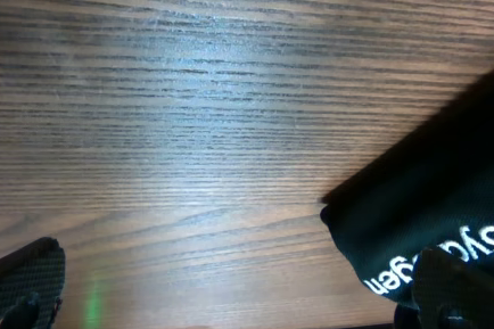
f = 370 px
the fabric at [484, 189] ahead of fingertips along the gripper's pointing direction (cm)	3.1
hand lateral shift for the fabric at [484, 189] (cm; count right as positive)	+8.2
